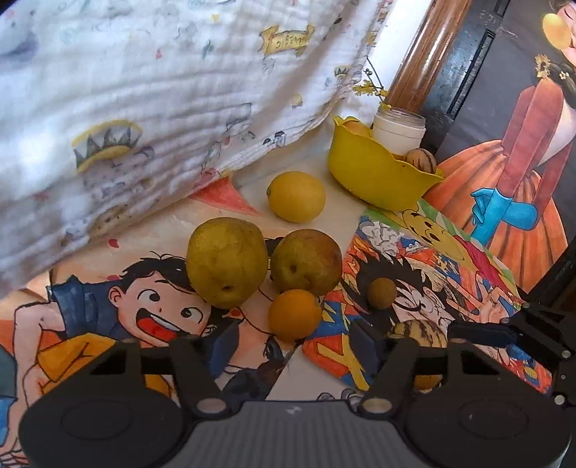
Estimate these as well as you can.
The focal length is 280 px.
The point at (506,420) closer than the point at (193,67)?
Yes
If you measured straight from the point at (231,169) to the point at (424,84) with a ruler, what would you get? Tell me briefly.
Estimated: 0.469 m.
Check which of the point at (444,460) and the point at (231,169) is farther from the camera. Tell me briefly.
Looks like the point at (231,169).
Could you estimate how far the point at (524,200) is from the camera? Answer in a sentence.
The camera is 0.629 m from the point at (524,200).
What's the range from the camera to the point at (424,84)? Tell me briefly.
Estimated at 0.467 m.
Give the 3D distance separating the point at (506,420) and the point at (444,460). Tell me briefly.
About 0.020 m, straight-line.
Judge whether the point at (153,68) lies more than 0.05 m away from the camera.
Yes
